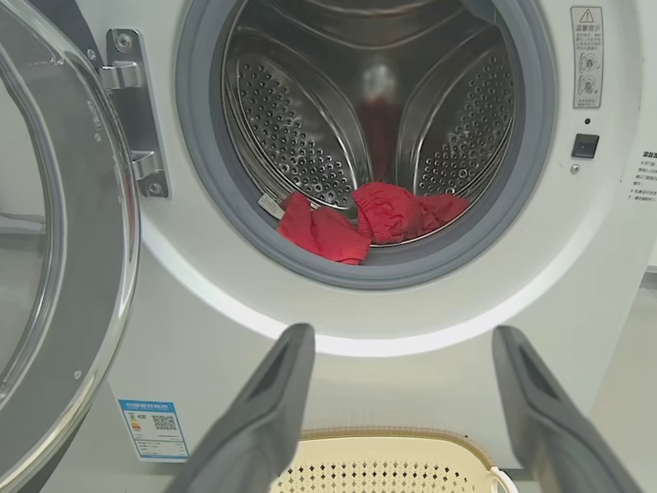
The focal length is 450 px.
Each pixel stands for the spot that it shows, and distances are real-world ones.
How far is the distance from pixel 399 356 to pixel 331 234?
14.9cm

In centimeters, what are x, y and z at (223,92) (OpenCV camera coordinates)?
(-9.3, -13.9, 45.0)

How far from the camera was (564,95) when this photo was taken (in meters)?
0.360

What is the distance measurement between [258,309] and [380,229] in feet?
0.493

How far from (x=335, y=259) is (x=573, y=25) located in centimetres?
28.7

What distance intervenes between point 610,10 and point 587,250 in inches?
7.71

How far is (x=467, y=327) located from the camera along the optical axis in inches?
17.54

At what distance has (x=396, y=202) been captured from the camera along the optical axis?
48.0cm

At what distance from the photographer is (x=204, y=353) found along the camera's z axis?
1.632 ft

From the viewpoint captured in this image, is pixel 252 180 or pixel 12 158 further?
pixel 252 180

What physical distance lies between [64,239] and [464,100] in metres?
0.589

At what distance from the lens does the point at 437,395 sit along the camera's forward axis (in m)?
0.497

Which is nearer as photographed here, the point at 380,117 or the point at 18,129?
the point at 18,129

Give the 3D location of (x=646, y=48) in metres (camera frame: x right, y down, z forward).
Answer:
(0.245, -0.157, 0.324)

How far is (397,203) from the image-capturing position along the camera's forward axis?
479 mm

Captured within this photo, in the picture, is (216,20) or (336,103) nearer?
(216,20)

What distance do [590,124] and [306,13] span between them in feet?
1.545

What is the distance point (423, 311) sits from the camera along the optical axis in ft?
1.495

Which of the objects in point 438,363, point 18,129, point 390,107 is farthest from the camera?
point 390,107

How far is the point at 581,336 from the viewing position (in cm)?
43.2

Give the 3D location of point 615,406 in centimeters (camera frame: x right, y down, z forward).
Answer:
(50.9, 28.4, 70.4)

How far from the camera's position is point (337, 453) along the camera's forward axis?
48.7 centimetres

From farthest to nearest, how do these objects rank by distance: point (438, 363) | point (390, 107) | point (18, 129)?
point (390, 107) > point (438, 363) > point (18, 129)
